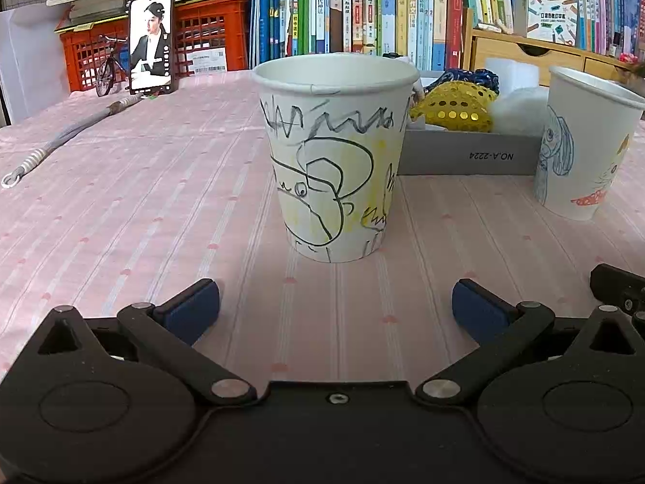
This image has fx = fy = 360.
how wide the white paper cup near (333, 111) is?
5.7 cm

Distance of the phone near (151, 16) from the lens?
44.2 cm

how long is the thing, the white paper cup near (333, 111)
10.4 cm

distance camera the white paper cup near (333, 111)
12.7 cm

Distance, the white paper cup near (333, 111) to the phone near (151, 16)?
48.6 cm

